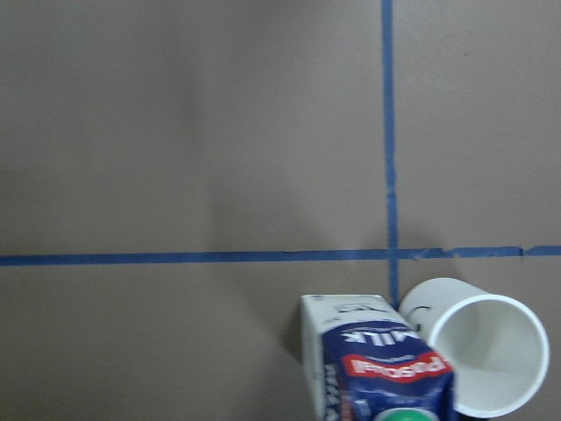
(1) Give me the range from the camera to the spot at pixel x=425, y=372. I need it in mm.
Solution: Approximately 234 millimeters
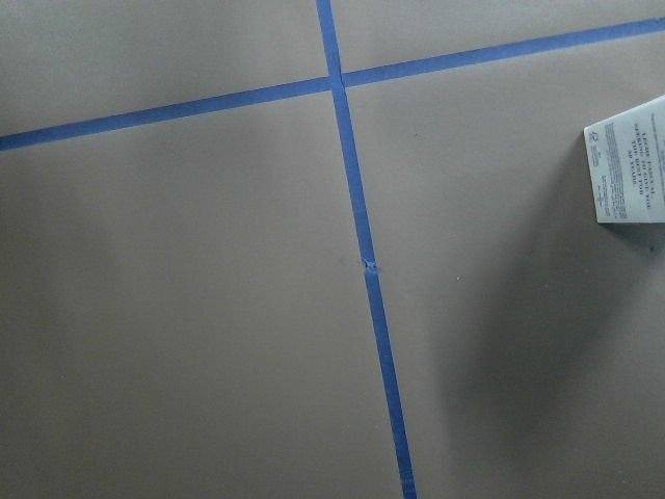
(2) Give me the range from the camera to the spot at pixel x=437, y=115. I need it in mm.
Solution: Approximately 348 millimeters
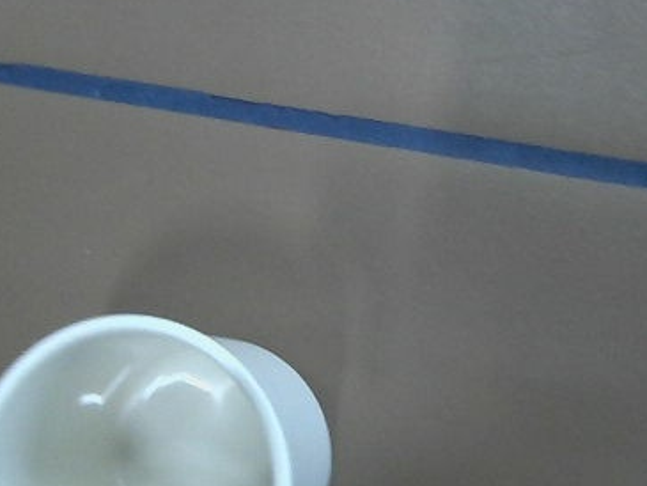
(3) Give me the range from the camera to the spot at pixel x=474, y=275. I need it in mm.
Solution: Approximately 322 millimeters
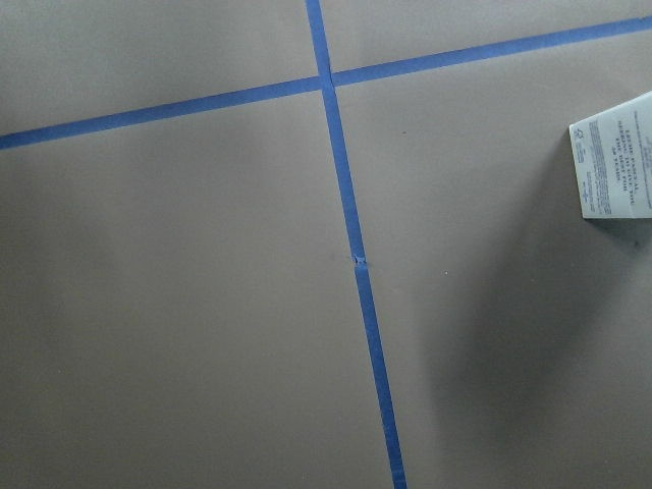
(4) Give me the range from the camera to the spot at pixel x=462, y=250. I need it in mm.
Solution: Approximately 355 millimeters
